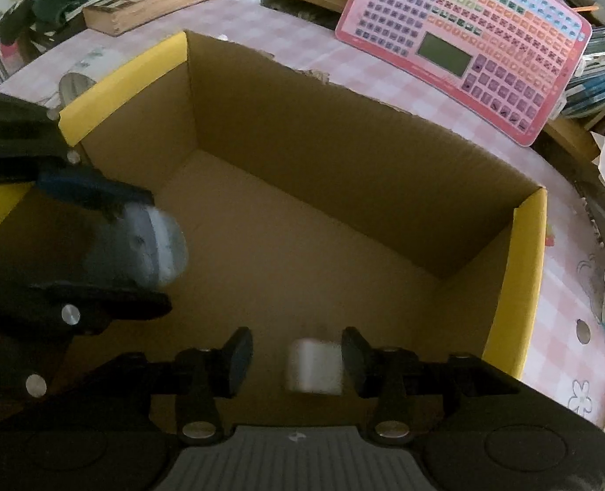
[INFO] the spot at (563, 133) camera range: 32.4 cm
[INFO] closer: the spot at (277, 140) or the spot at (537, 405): the spot at (537, 405)
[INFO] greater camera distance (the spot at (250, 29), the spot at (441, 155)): the spot at (250, 29)
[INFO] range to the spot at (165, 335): 19.4 cm
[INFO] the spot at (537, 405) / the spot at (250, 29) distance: 52.6 cm
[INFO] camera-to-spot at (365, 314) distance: 21.3 cm
